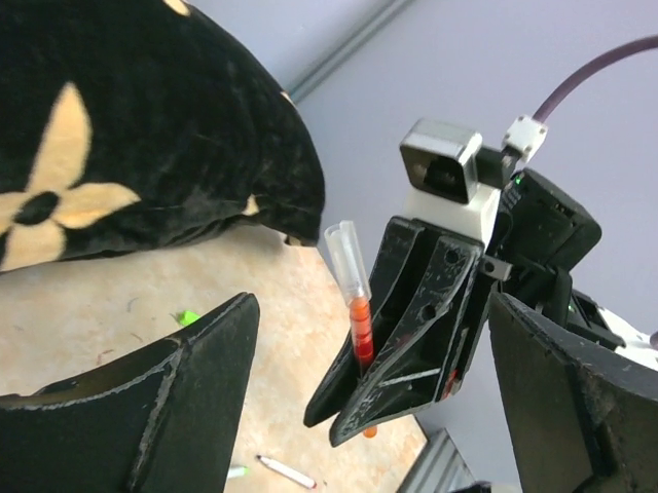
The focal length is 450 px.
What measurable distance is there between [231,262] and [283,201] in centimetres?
13.0

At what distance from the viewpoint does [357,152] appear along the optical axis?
87.9cm

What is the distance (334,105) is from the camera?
35.28 inches

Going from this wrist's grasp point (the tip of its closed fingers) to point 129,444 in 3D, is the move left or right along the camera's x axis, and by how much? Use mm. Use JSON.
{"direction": "left", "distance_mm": 46}

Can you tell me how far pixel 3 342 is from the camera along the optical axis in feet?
1.219

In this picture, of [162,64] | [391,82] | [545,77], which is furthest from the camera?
[391,82]

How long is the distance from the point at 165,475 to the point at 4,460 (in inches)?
1.41

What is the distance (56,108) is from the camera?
0.294 m

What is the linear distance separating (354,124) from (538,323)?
0.812m

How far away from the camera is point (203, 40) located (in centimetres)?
44.8

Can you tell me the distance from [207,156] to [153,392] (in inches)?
14.74

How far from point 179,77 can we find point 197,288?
0.843 feet

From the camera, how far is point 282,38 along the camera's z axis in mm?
776

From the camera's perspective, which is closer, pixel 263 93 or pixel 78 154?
pixel 78 154

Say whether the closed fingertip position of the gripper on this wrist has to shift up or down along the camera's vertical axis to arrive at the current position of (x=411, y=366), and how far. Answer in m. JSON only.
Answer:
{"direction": "down", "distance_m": 0.048}

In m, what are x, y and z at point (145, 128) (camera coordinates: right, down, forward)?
(-0.143, -0.092, 0.362)

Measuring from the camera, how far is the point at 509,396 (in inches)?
4.71

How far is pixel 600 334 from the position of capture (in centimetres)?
30.7

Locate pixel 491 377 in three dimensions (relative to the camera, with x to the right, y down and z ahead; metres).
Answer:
(0.297, 0.239, 0.782)

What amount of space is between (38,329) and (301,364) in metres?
0.324

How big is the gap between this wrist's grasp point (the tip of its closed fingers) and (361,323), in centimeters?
6.3

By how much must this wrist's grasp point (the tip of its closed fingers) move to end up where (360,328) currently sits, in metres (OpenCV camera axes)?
(0.000, 0.019, 0.062)

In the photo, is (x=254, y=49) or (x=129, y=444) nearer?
(x=129, y=444)

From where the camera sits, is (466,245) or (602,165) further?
(602,165)

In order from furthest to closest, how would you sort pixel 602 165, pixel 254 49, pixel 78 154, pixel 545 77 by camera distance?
pixel 254 49
pixel 545 77
pixel 602 165
pixel 78 154

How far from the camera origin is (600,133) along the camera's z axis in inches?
25.98

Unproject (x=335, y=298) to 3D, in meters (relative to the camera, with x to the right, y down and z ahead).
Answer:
(0.014, 0.093, 0.799)
